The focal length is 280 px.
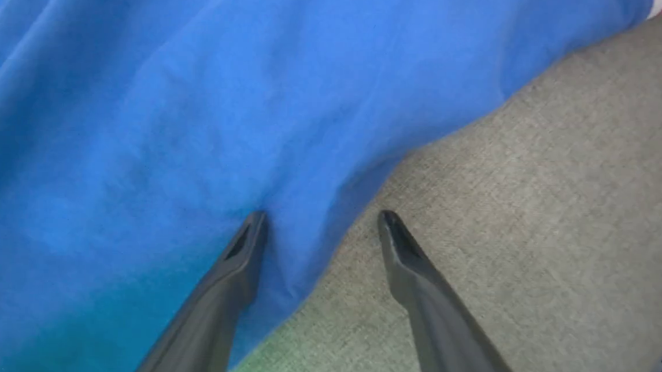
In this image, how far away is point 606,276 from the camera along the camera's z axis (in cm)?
10.3

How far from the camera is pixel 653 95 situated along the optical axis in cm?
12.0

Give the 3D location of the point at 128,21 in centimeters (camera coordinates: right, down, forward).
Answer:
(-8.0, -6.5, 10.8)

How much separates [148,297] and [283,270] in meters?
0.045

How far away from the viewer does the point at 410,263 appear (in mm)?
78

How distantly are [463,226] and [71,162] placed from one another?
0.490ft

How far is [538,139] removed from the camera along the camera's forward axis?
11.4cm

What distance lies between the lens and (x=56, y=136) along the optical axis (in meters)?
0.107

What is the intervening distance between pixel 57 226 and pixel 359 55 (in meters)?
0.126

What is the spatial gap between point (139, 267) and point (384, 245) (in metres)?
0.084

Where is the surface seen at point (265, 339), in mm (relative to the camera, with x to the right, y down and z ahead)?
(-22, 51, 97)

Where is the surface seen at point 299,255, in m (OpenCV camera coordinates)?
(-0.011, 0.023, 0.097)

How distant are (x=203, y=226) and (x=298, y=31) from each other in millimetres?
80

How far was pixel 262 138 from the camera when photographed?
0.338 feet

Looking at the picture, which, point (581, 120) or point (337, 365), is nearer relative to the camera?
point (337, 365)

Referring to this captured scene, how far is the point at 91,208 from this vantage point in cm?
10.3

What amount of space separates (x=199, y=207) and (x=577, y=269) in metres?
0.140

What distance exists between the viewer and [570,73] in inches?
4.78

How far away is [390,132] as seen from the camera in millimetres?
95
